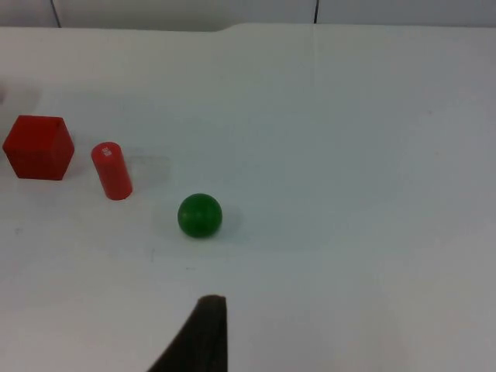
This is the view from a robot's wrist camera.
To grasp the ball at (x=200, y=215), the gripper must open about 4.3 cm.
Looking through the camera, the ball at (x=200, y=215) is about 45.0 cm away.
